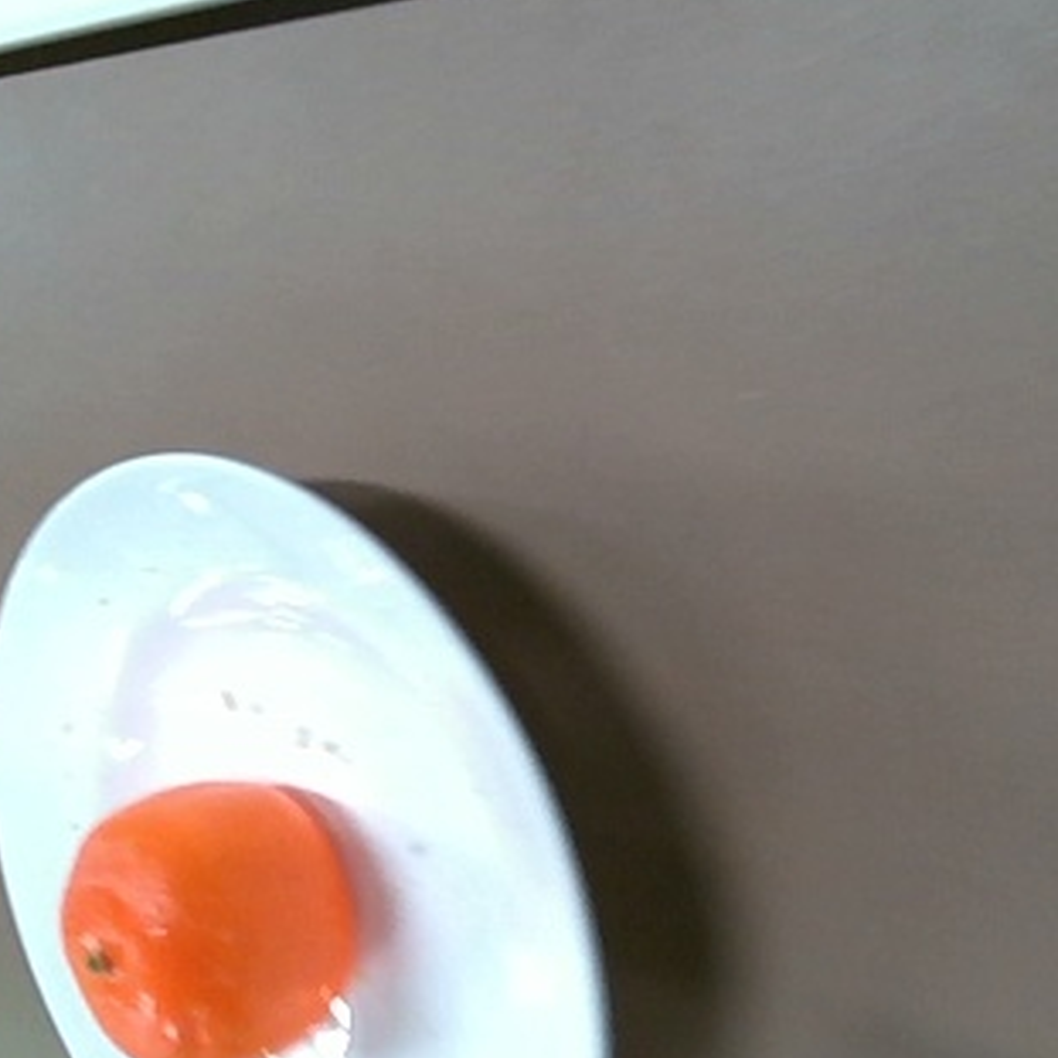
For someone being photographed and looking back at this camera, is the orange at pixel x=209, y=913 on their left or right?
A. right B. left
A
If you cut the photo in half but wanted to keep the part of the plate at pixel x=202, y=624, which half would you keep, right or left?
A. left B. right
A
